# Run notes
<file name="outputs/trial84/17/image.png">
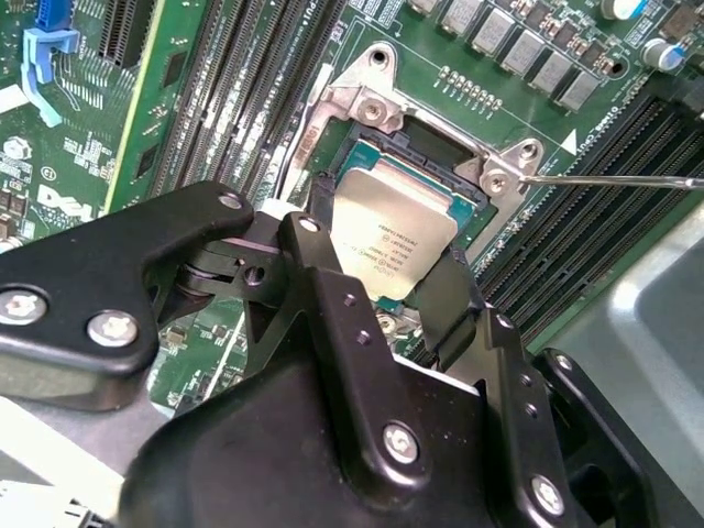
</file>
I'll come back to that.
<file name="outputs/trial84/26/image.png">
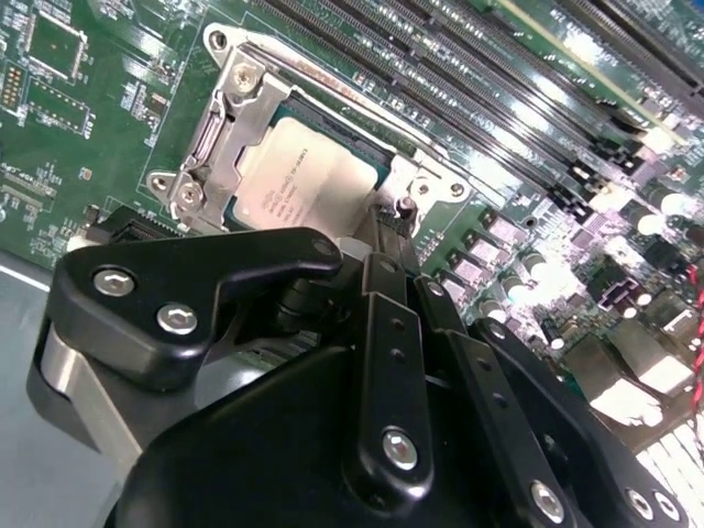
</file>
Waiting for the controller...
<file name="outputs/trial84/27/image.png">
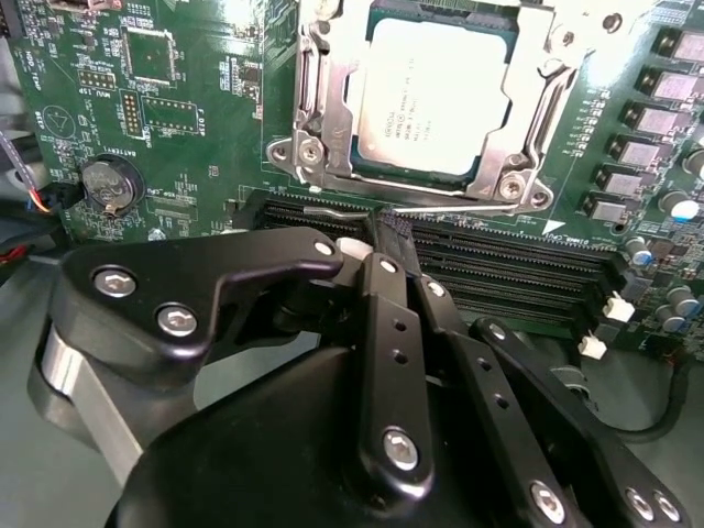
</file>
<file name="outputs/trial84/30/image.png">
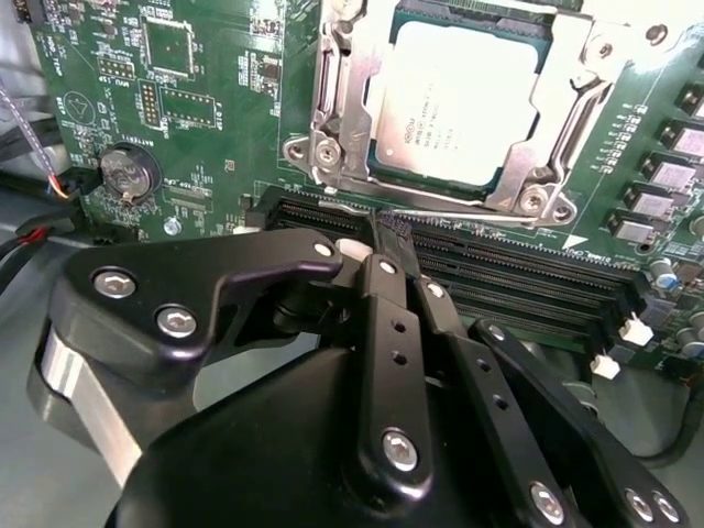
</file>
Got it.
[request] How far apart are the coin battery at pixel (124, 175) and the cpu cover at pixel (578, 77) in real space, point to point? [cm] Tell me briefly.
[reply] They're about 16.0 centimetres apart.
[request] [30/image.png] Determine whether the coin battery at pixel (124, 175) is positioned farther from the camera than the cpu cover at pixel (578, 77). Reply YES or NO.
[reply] YES
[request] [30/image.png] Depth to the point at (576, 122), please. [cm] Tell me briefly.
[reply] Looks like 12.6 centimetres.
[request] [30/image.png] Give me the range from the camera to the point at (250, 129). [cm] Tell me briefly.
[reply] Looks like 15.3 centimetres.
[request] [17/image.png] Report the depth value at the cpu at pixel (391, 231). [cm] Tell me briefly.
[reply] Roughly 14.9 centimetres from the viewpoint.
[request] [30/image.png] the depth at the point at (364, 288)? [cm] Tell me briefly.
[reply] That's 10.9 centimetres.
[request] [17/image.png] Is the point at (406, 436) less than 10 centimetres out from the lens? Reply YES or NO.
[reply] YES
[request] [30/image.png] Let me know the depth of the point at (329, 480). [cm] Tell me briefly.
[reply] I'd say 6.3 centimetres.
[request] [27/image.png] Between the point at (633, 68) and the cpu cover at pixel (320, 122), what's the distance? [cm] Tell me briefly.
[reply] About 9.6 centimetres apart.
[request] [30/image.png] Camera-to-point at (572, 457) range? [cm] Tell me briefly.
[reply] Close to 9.0 centimetres.
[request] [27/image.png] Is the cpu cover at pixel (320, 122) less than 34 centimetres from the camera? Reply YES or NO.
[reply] YES
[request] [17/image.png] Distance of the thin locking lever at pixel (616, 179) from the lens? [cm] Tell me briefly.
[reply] Close to 10.8 centimetres.
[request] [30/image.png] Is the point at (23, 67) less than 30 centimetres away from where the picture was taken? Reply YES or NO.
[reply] YES
